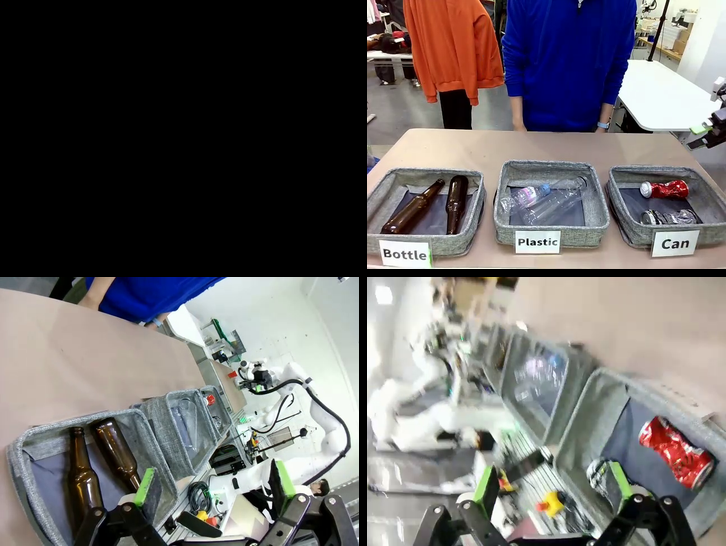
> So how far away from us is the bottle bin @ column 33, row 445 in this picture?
257 mm
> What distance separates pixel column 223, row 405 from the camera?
1020 mm
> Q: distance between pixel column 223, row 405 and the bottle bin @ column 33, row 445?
891 mm
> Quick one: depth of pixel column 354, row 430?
2527 mm
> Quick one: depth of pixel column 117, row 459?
351 mm
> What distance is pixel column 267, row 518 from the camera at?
1301 mm
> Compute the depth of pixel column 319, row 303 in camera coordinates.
2478 mm
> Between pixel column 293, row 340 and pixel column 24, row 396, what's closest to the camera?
pixel column 24, row 396
